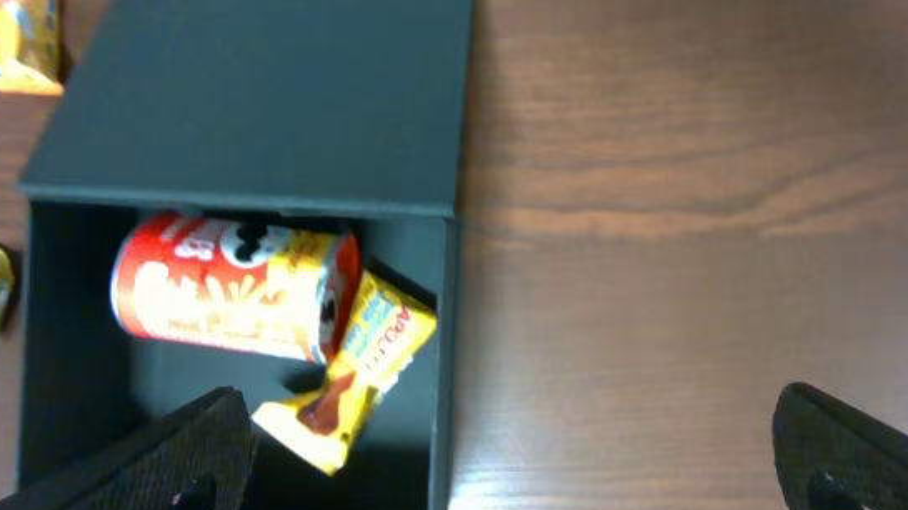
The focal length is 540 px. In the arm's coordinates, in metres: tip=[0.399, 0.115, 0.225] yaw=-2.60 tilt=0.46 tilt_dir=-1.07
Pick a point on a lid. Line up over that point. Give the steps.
Lid: pixel (265, 92)
Where the gripper would land: (498, 299)
Error right in the image: about -0.118 m
Error up in the image: about 0.110 m
Image right, in the arm's axes = (cos(yaw), sin(yaw)) = (cos(-2.60), sin(-2.60)) = (-0.857, -0.516)
Image up, in the arm's axes = (-sin(yaw), cos(yaw)) = (0.516, -0.857)
Move = error right * image right + error up * image up = -0.118 * (-0.857, -0.516) + 0.110 * (0.516, -0.857) = (0.158, -0.033) m
New position = tip + move = (0.399, 0.115) + (0.158, -0.033) = (0.557, 0.082) m
Length of the move = sqrt(0.158^2 + (-0.033)^2) = 0.161 m
Lined up before moving (within 0.02 m)? 0.161 >= 0.02, so no
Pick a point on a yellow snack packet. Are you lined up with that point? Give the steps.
Yellow snack packet: pixel (314, 422)
Where the gripper would land: (498, 299)
Error right in the image: about -0.102 m
Error up in the image: about -0.066 m
Image right, in the arm's axes = (cos(yaw), sin(yaw)) = (cos(-2.60), sin(-2.60)) = (-0.857, -0.516)
Image up, in the arm's axes = (-sin(yaw), cos(yaw)) = (0.516, -0.857)
Move = error right * image right + error up * image up = -0.102 * (-0.857, -0.516) + (-0.066) * (0.516, -0.857) = (0.053, 0.109) m
New position = tip + move = (0.399, 0.115) + (0.053, 0.109) = (0.452, 0.224) m
Length of the move = sqrt(0.053^2 + 0.109^2) = 0.121 m
Lined up (within 0.02 m)? 0.121 >= 0.02, so no
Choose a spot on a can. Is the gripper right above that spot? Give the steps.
Can: pixel (229, 284)
Where the gripper would land: (498, 299)
Error right in the image: about -0.129 m
Error up in the image: about 0.013 m
Image right, in the arm's axes = (cos(yaw), sin(yaw)) = (cos(-2.60), sin(-2.60)) = (-0.857, -0.516)
Image up, in the arm's axes = (-sin(yaw), cos(yaw)) = (0.516, -0.857)
Move = error right * image right + error up * image up = -0.129 * (-0.857, -0.516) + 0.013 * (0.516, -0.857) = (0.117, 0.055) m
New position = tip + move = (0.399, 0.115) + (0.117, 0.055) = (0.516, 0.170) m
Length of the move = sqrt(0.117^2 + 0.055^2) = 0.129 m
Lined up (within 0.02 m)? 0.129 >= 0.02, so no
